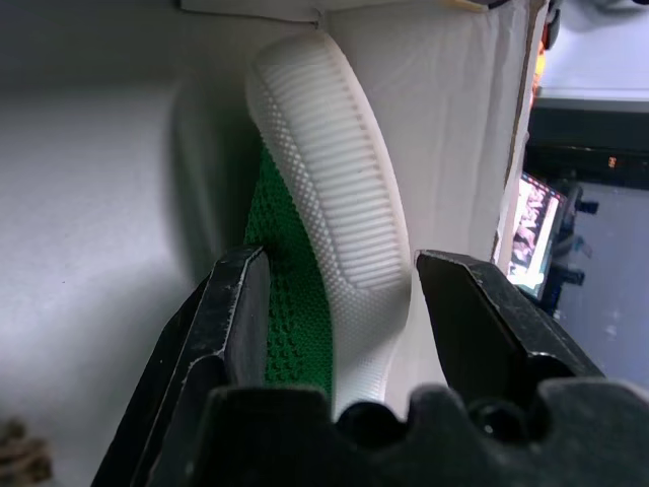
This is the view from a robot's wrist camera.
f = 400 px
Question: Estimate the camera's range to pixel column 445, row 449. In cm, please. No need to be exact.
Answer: About 5 cm.

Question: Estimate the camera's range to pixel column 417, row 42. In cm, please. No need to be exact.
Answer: About 10 cm.

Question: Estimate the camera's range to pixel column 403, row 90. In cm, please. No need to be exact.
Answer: About 11 cm.

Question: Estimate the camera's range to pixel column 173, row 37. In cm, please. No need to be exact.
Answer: About 9 cm.

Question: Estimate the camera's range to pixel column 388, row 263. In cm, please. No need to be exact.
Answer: About 9 cm.

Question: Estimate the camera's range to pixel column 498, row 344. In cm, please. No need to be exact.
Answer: About 7 cm.

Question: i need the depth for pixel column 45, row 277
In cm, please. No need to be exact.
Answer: About 8 cm.

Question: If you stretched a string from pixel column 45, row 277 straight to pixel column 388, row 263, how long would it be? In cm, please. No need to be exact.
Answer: About 7 cm.

